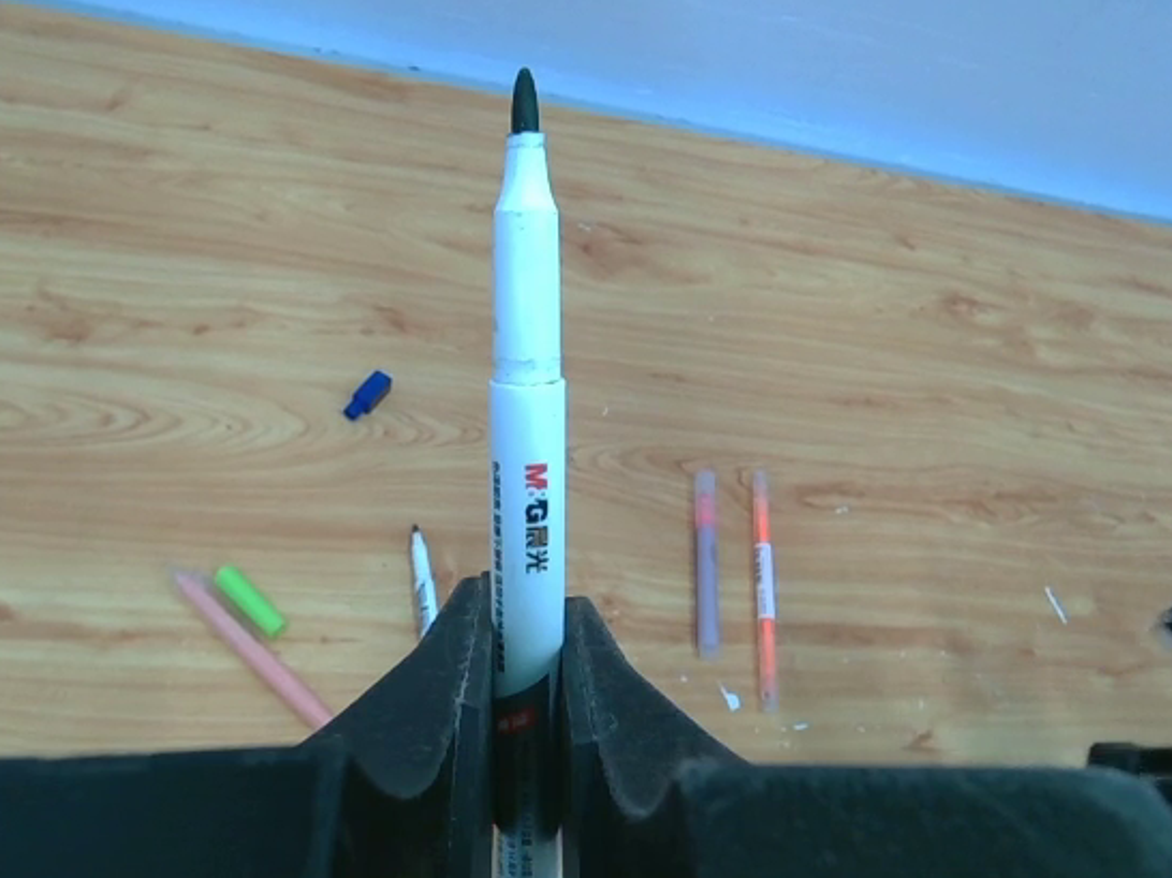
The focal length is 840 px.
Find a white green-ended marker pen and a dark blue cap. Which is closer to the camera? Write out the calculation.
White green-ended marker pen: pixel (526, 366), depth: about 10.3 cm
Dark blue cap: pixel (365, 393), depth: about 48.1 cm
Comparison: 10.3 < 48.1
Answer: white green-ended marker pen
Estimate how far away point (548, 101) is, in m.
0.669
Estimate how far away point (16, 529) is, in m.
0.409
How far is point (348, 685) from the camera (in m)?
0.412
